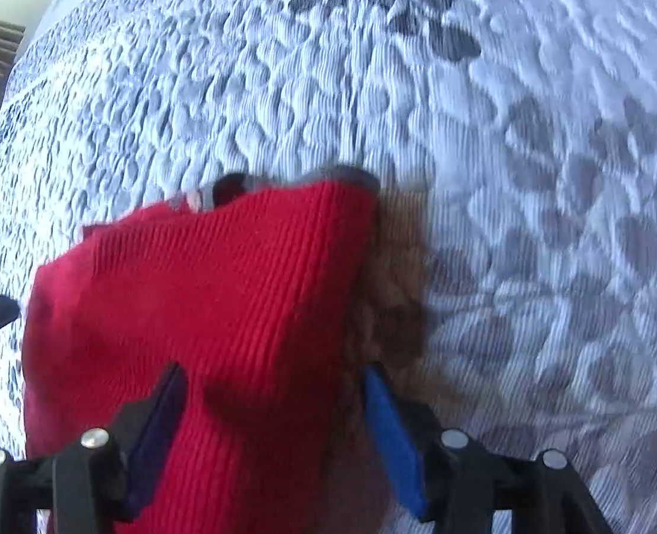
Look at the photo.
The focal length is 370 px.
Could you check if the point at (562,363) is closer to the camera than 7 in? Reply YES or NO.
YES
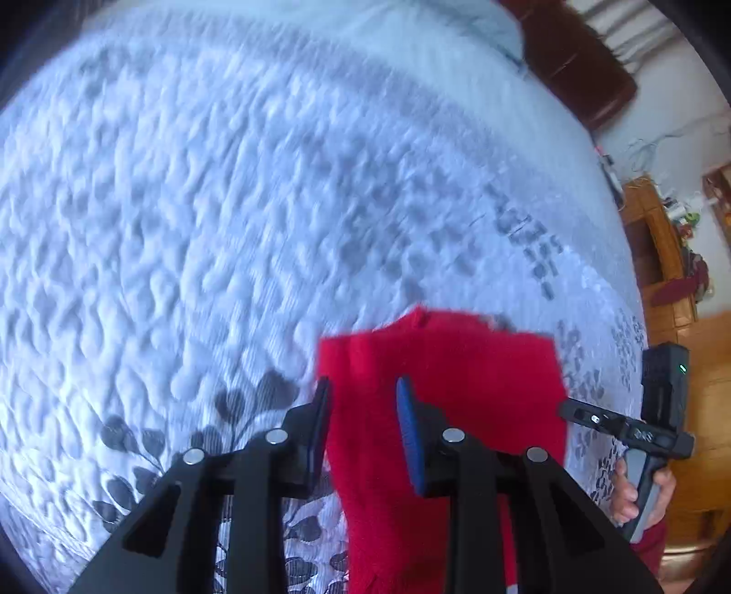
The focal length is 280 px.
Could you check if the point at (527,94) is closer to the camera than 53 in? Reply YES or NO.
YES
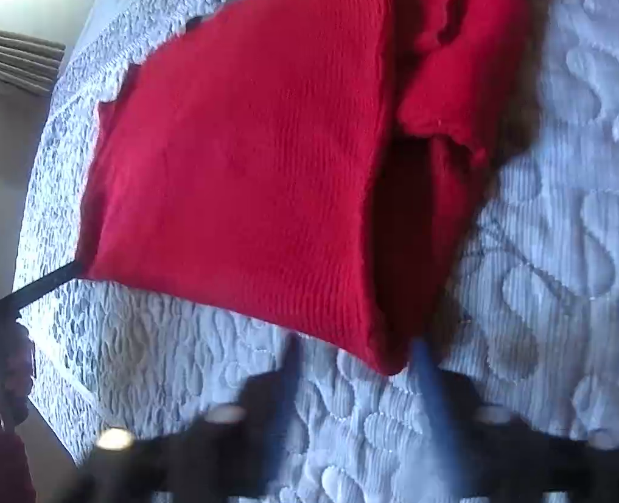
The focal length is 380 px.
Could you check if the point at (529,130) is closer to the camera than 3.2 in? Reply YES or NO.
NO
